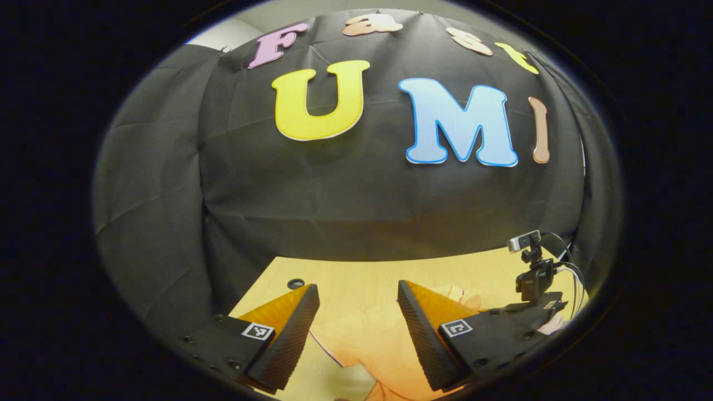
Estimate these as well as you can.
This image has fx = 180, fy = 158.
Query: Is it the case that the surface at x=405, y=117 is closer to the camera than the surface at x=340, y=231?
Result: yes
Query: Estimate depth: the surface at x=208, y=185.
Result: about 24.0 inches
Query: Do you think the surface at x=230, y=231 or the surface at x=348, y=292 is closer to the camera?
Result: the surface at x=348, y=292
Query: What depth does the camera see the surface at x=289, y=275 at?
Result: about 21.1 inches
